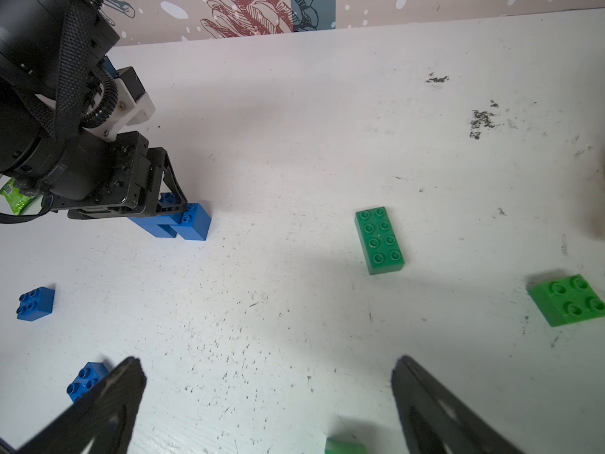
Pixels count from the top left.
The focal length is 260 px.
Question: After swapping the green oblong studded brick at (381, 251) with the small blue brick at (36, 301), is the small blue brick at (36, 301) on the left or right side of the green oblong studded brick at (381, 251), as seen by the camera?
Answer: right

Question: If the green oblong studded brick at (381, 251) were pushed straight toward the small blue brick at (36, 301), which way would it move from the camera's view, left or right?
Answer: left

